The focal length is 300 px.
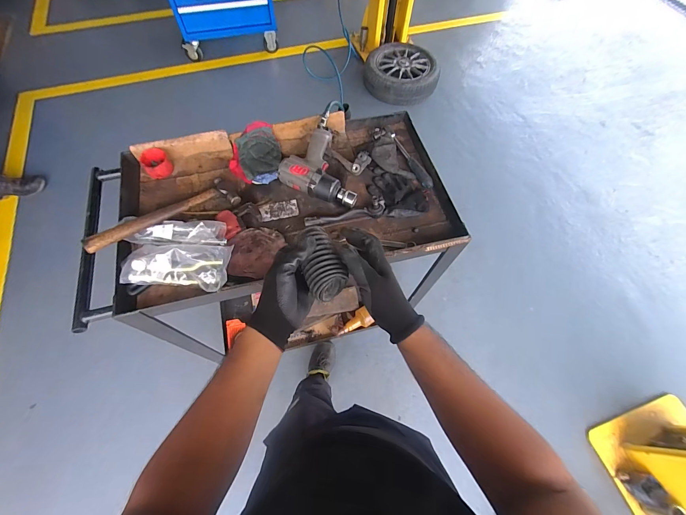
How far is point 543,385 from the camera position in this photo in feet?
4.653

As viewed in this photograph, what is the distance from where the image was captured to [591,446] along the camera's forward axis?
1328 mm

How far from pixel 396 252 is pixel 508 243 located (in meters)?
1.470

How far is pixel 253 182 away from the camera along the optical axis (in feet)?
2.725

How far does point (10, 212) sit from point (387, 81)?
259.3 cm

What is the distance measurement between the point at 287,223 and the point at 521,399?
4.523 ft

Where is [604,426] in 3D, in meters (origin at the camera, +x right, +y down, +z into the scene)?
(1.171, 0.757, 1.359)

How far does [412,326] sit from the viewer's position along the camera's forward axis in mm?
406

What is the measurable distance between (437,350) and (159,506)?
0.345 meters

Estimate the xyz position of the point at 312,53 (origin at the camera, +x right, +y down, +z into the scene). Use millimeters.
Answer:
(-245, -1648, 2463)

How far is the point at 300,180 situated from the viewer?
2.539ft

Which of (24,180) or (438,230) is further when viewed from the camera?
(24,180)

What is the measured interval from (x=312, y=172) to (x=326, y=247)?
0.382 meters

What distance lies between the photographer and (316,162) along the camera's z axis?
796mm

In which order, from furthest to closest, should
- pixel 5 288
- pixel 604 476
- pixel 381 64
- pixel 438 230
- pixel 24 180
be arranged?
pixel 381 64
pixel 24 180
pixel 5 288
pixel 604 476
pixel 438 230

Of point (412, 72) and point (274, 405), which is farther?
point (412, 72)

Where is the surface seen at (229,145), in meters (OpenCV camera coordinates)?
(-0.328, -0.322, 0.877)

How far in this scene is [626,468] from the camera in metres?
1.276

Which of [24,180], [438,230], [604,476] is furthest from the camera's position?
[24,180]

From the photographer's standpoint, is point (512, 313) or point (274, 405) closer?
point (274, 405)

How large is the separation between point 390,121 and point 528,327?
4.051 ft

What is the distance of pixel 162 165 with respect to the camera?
820 millimetres

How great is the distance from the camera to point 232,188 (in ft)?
2.635
